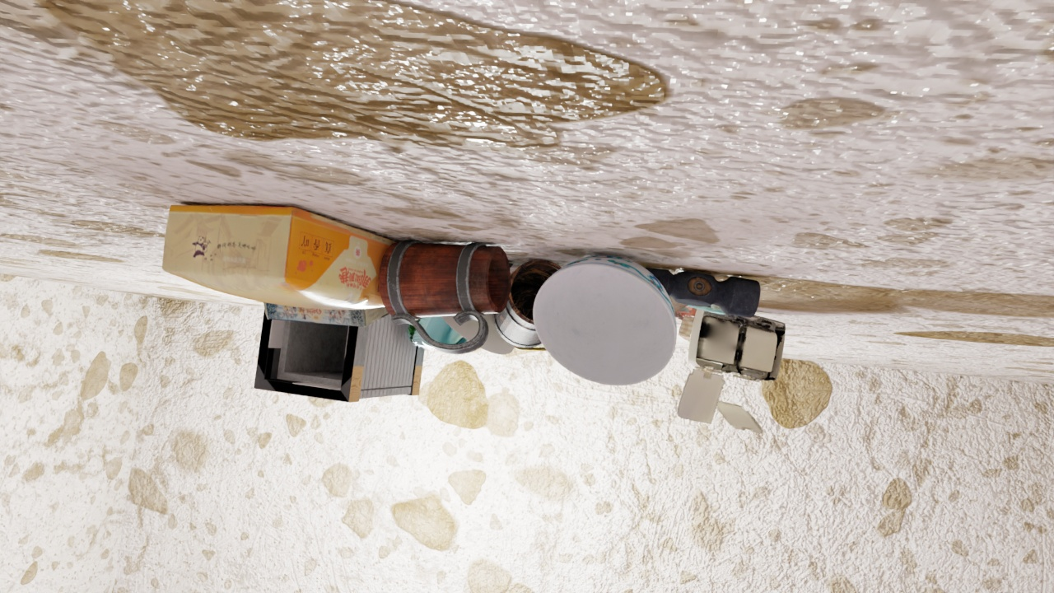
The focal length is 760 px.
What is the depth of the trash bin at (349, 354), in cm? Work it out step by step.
Endpoints: (259, 348), (422, 364)
Real size ≈ 24.3 cm
Size in pixels = √((422 - 259)² + (364 - 348)²) = 164 px
Depth = focal length · real size / size in pixels = 760 · 24.3 / 164 = 112.6 cm
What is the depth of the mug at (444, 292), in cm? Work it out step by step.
Endpoints: (379, 293), (509, 293)
Real size ≈ 12.9 cm
Size in pixels = 509 - 379 = 130 px
Depth = focal length · real size / size in pixels = 760 · 12.9 / 130 = 75.4 cm
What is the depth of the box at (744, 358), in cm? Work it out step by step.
Endpoints: (756, 316), (735, 428)
Real size ≈ 17.5 cm
Size in pixels = √((756 - 735)² + (428 - 316)²) = 114 px
Depth = focal length · real size / size in pixels = 760 · 17.5 / 114 = 116.7 cm
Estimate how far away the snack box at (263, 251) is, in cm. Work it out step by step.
Endpoints: (164, 241), (378, 268)
Real size ≈ 21.3 cm
Size in pixels = √((378 - 164)² + (268 - 241)²) = 216 px
Depth = focal length · real size / size in pixels = 760 · 21.3 / 216 = 74.9 cm
